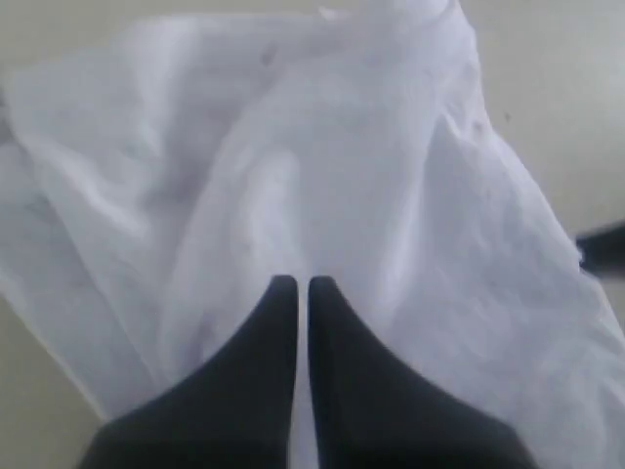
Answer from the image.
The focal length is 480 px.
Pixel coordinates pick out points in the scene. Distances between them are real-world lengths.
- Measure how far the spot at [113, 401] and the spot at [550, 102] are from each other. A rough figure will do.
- 0.27 m
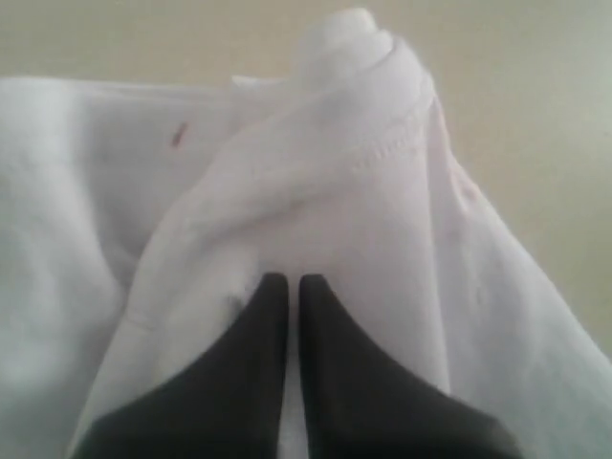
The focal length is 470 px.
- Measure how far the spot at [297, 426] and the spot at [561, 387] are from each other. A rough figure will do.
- 0.09 m
